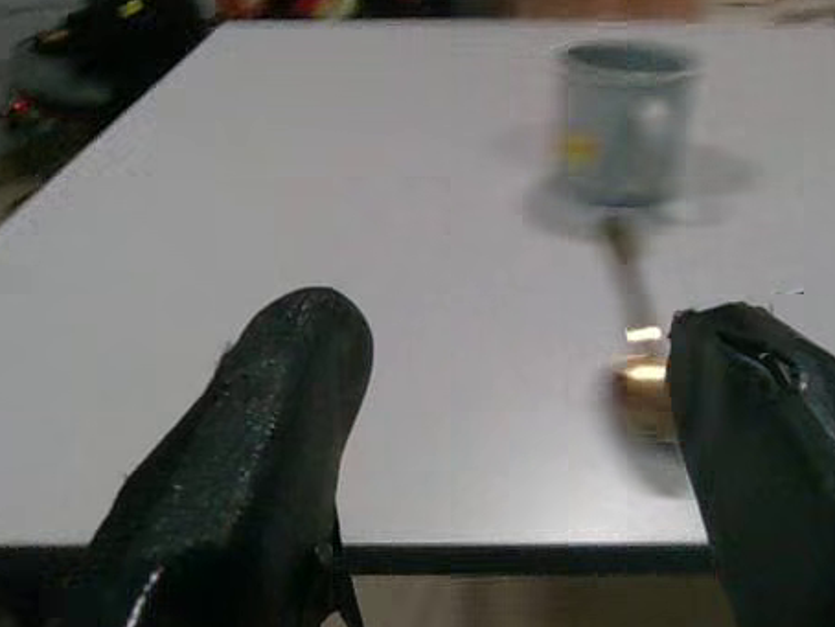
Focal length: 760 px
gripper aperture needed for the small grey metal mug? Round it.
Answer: ~7 cm
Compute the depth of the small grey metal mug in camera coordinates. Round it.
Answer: ~39 cm
